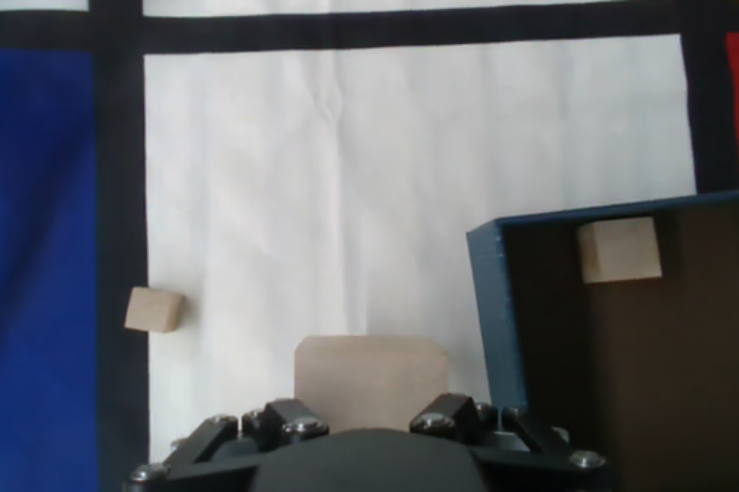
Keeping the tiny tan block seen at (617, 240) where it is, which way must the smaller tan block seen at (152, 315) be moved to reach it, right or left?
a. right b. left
a
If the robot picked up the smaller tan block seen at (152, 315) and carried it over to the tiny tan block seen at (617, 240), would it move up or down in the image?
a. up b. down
a
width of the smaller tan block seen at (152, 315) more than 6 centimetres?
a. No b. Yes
a
